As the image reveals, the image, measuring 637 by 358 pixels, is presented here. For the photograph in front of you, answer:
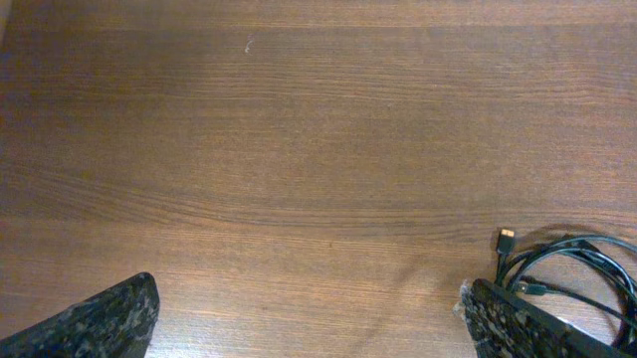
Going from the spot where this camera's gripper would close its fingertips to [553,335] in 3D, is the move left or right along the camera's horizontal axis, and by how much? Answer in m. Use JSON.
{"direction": "right", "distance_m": 0.049}

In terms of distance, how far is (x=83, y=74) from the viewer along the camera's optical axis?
0.461 m

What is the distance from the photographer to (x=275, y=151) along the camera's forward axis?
0.410 meters

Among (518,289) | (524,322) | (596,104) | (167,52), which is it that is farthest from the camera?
(167,52)

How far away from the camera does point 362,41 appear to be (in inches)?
16.76

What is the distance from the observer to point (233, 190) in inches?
15.99

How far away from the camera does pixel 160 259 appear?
40.0 centimetres

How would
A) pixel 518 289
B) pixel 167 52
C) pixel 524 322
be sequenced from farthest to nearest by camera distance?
pixel 167 52 > pixel 518 289 > pixel 524 322

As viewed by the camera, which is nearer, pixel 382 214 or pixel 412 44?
pixel 382 214

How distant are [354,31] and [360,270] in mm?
309

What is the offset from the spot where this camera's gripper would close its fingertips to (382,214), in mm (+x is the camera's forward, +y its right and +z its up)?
(287, 76, -7)

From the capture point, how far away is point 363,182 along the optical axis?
391mm

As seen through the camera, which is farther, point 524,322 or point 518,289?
point 518,289

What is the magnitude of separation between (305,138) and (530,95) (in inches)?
11.06

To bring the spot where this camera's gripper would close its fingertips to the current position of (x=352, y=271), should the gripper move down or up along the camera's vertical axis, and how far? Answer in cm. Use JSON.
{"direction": "down", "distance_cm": 7.3}

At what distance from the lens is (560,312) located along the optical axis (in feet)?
1.133

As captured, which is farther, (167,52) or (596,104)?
(167,52)

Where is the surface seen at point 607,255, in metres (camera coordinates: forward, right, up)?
(0.350, 0.316, -0.083)

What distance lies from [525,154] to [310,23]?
1.050 feet

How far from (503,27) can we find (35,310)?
69.5cm

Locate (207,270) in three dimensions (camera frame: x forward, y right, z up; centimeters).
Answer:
(39.1, -13.6, -11.1)

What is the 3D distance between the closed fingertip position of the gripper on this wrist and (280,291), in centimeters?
30.3

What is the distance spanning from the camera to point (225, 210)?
1.321ft

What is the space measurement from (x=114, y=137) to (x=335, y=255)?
1.103ft

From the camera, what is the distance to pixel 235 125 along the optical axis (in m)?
0.422

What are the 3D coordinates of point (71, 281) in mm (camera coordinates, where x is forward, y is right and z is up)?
(406, -315, -130)

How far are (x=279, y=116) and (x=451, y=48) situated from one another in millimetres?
238
